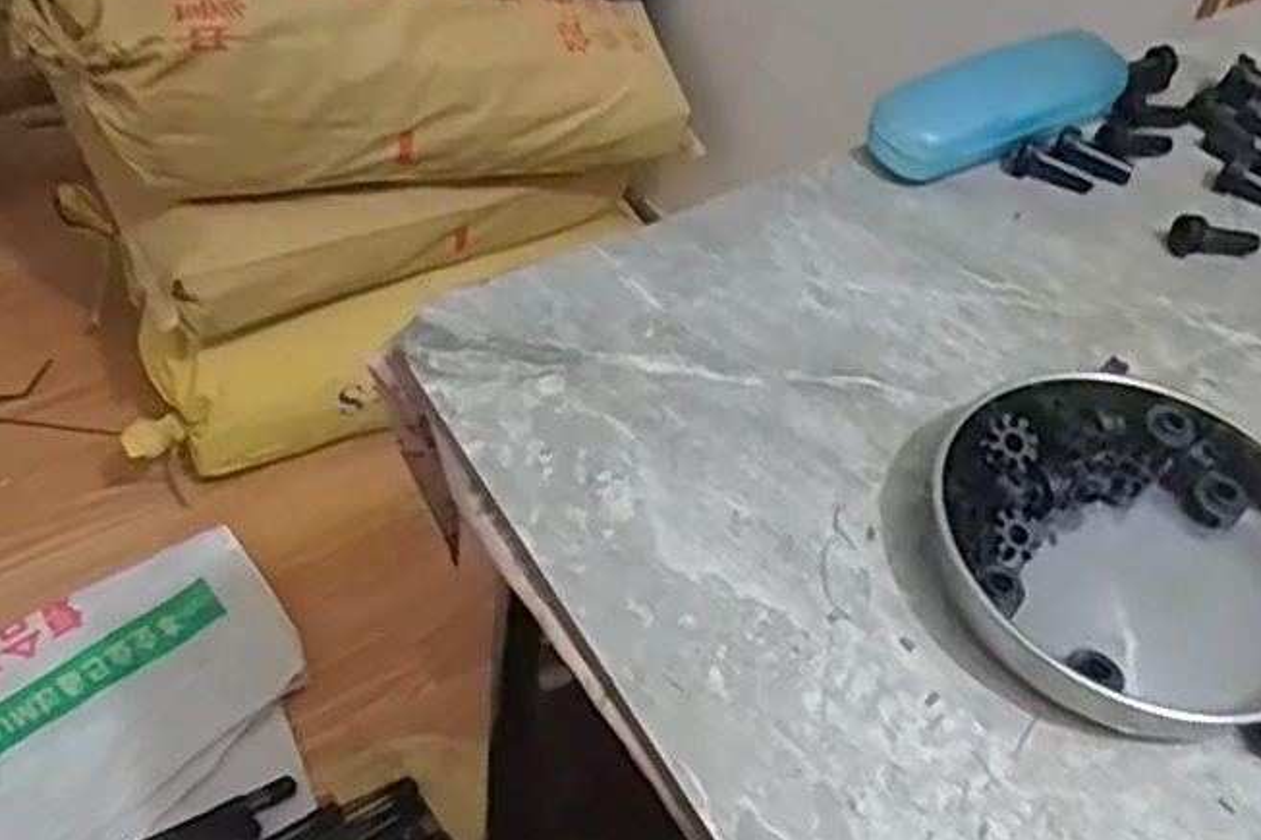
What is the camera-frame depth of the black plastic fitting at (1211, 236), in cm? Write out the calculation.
Edge pixels: (1164, 236), (1260, 236)
Real span across the view: about 4.4 cm
Apparent span = 1260 - 1164 = 96 px
Focal length: about 1150 px
Distance = focal length * real span / apparent span = 1150 * 4.4 / 96 = 52.7 cm
